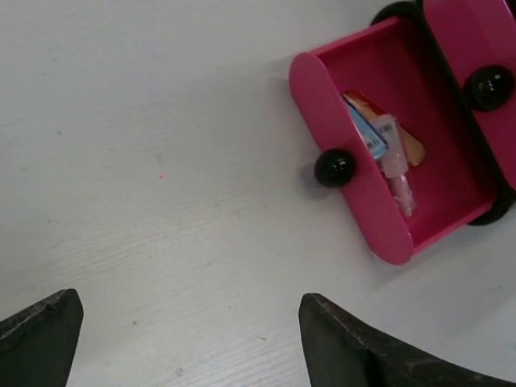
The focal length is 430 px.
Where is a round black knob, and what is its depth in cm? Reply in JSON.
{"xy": [336, 167], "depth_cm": 31.5}
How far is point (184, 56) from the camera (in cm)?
32.6
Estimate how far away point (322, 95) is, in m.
0.32
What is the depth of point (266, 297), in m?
0.32
